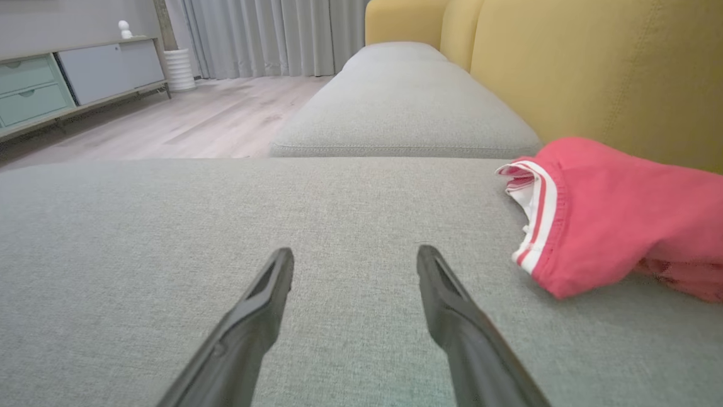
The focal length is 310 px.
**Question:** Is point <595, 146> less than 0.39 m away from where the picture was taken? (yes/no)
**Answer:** yes

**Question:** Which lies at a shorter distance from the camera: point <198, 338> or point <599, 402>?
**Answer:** point <599, 402>

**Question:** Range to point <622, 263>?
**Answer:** 0.178 m

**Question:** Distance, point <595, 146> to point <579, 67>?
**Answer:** 0.393 m

